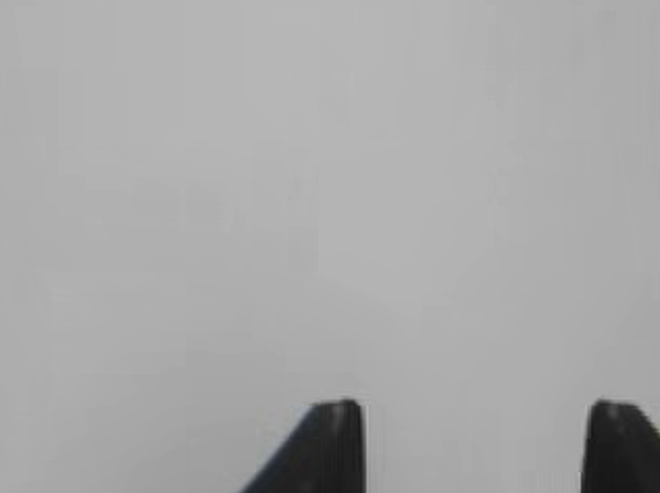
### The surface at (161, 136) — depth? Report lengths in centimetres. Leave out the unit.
45.5

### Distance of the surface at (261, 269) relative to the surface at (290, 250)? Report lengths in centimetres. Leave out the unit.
1.4

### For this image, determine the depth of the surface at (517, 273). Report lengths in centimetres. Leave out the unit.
39.9

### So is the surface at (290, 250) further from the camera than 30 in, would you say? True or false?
False.

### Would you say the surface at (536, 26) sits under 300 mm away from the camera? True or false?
False.

